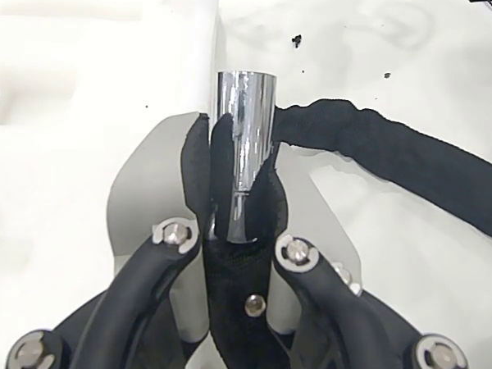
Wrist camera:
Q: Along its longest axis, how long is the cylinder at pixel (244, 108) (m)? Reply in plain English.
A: The object referred to as the cylinder at pixel (244, 108) is roughly 0.050 meters long.
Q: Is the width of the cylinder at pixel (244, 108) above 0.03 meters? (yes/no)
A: No
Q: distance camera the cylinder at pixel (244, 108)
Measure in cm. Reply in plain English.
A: The cylinder at pixel (244, 108) sits 11.7 centimeters from the camera.
